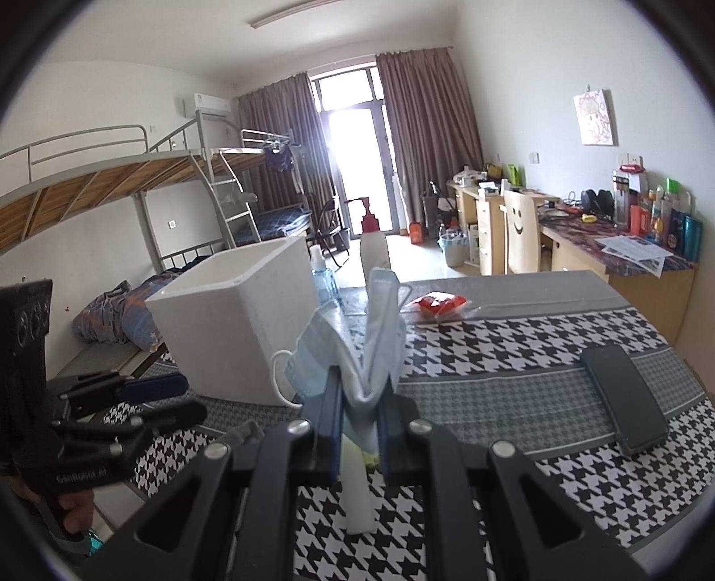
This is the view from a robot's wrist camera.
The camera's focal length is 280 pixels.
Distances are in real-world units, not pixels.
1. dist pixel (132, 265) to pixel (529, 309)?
Straight line: 2.80 m.
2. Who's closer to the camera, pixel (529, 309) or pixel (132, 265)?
Pixel (529, 309) is nearer the lens.
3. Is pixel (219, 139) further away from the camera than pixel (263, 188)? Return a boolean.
false
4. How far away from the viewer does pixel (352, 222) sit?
About 3.97 m.
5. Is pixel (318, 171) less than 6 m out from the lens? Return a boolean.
true
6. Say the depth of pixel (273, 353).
Pixel (273, 353) sits about 0.28 m away.
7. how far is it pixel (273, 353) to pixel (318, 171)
Estimated: 3.75 m.
